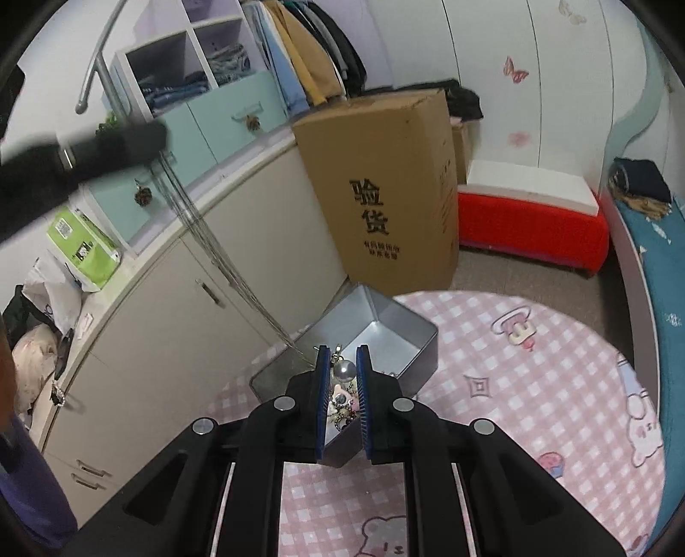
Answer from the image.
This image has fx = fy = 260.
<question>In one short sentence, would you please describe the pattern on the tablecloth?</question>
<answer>It has a pink and white checked pattern with cartoon pictures.</answer>
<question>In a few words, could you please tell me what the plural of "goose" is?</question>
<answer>The plural is "geese"</answer>
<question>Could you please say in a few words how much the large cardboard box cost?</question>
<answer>Can't tell from the photo</answer>
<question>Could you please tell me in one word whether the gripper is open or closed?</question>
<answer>Open</answer>
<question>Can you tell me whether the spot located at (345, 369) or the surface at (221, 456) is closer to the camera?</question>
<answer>The surface at (221, 456)</answer>
